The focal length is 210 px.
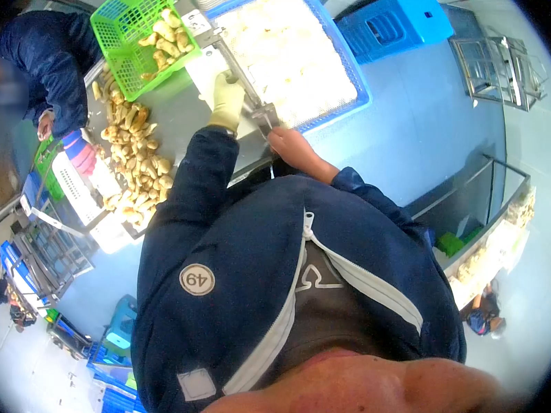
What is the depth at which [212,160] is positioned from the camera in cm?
33.6

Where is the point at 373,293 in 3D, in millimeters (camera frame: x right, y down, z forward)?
(71, 62, 131)

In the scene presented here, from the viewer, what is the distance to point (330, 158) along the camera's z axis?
4.537 feet

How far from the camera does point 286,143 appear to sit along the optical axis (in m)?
0.403

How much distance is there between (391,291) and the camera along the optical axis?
12.9 cm

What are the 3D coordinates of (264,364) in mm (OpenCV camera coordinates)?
(-6, 108, 115)

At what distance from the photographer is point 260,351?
4.70 inches

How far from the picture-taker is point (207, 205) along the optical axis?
32.1 centimetres

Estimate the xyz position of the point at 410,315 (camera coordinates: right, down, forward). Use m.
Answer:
(0.104, 0.083, 0.122)

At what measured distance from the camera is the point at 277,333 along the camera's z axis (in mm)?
126

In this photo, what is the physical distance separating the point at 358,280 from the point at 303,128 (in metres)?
0.695

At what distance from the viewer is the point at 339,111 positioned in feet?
2.347

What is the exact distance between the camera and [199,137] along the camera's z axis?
0.352 meters
